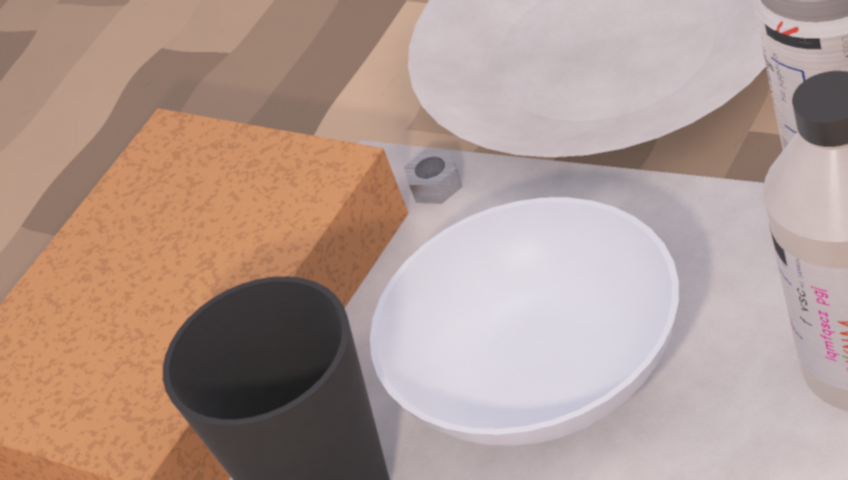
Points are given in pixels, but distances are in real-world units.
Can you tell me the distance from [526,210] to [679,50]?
6.37 inches

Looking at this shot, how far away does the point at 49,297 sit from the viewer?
0.982m

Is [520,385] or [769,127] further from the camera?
[769,127]

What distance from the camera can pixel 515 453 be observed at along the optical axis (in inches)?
35.21

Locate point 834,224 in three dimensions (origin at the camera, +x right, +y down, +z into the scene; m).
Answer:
(0.161, -0.006, 0.783)

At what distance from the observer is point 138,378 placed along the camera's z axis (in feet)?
3.031

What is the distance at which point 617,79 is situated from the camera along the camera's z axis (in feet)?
3.448

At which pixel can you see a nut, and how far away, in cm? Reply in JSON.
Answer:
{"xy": [429, 169], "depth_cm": 103.8}

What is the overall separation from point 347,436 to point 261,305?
7.3 cm

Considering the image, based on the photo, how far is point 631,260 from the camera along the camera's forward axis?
3.037ft

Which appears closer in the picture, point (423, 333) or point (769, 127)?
point (423, 333)

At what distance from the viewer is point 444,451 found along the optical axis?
906 mm

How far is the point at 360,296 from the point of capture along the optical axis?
3.257 feet

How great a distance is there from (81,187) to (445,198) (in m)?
0.224

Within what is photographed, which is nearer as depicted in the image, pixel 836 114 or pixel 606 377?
pixel 836 114

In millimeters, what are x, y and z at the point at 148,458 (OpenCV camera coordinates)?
(-123, 97, 886)

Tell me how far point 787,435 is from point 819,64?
16.2 cm

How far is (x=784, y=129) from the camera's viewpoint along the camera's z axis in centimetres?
91.6
